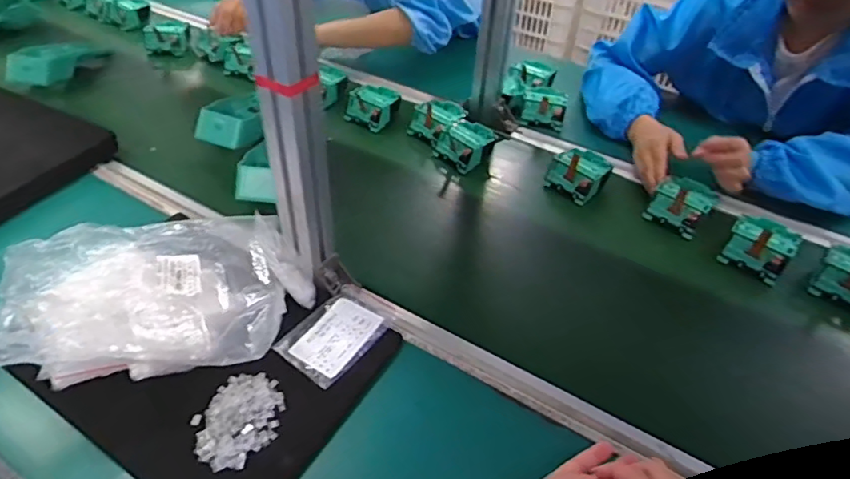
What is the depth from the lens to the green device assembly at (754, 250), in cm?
69.3
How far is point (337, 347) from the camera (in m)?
0.58
